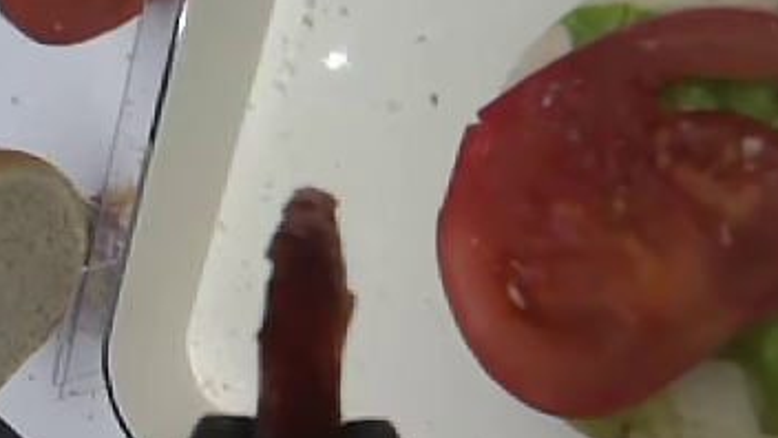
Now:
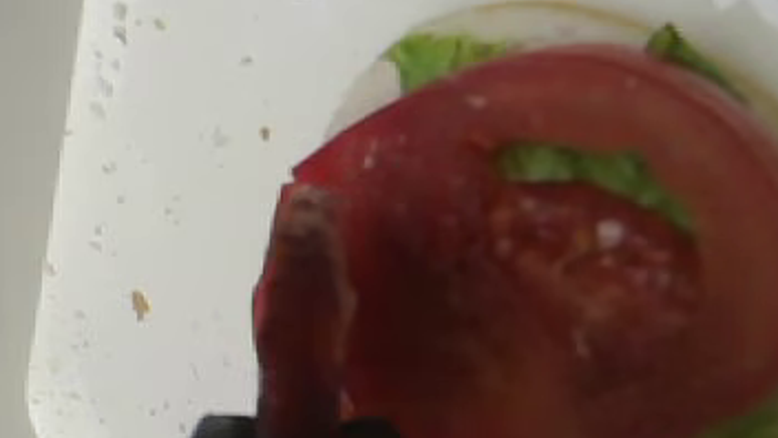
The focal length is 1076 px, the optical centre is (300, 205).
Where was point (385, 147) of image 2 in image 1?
[563, 88]
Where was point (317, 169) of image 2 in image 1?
[501, 110]
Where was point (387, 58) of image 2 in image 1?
[560, 24]
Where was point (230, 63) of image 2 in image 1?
[408, 41]
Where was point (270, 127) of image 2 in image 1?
[439, 94]
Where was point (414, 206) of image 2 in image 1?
[587, 133]
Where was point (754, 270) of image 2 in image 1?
out of view
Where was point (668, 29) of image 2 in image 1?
out of view
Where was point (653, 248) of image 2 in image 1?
out of view
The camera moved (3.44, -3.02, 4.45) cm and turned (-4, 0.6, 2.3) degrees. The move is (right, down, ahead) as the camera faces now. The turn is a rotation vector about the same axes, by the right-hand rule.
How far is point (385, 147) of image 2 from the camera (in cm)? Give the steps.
Same point in image 1: (563, 88)
Lens distortion: small
Corrected for the turn = (563, 88) rotated by (4, -0.6, -2.3) degrees = (547, 1)
Shift in x = 547 - 385 = 162 px
Pixels from centre = 547 - 300 = 247 px
Depth = (focal length · move right - pixels from centre · move ahead) / shift = (1076 · 3.44 - 247 · 4.45) / 162 = (3701.44 - 1099.15) / 162 = 2602.29 / 162 = 16.1 cm
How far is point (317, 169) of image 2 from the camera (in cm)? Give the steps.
Same point in image 1: (501, 110)
Lens distortion: small
Corrected for the turn = (501, 110) rotated by (4, -0.6, -2.3) degrees = (486, 26)
Shift in x = 486 - 317 = 169 px
Pixels from centre = 486 - 300 = 186 px
Depth = (focal length · move right - pixels from centre · move ahead) / shift = (1076 · 3.44 - 186 · 4.45) / 169 = (3701.44 - 827.7) / 169 = 2873.74 / 169 = 17.0 cm
